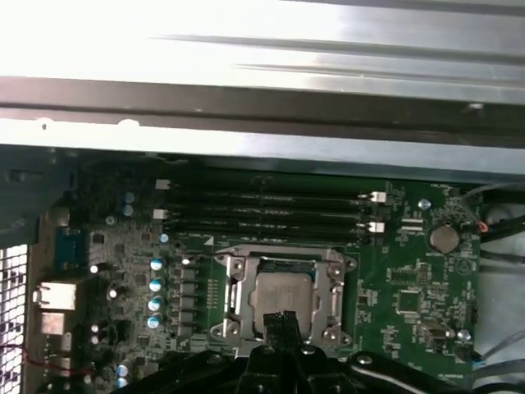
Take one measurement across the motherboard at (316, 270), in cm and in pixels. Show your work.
Physical size ≈ 28.2 cm
Edges: (87, 279), (477, 265)
Size in the image = √((477 - 87)² + (279 - 265)²) = 390 px
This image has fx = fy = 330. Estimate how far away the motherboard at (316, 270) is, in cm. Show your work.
Depth = focal length · physical size / size in the image = 330 · 28.2 / 390 = 23.9 cm
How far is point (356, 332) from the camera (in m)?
0.237
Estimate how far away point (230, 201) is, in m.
0.236
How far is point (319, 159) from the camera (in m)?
0.088
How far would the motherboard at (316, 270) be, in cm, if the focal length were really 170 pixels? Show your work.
Depth = focal length · physical size / size in the image = 170 · 28.2 / 390 = 12.3 cm
